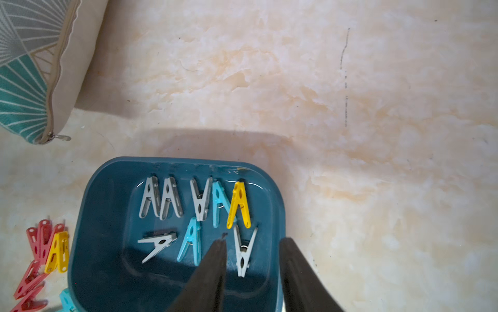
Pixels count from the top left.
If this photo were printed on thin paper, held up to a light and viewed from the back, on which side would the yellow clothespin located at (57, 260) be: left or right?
right
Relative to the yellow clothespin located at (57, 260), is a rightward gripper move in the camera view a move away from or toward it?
away from
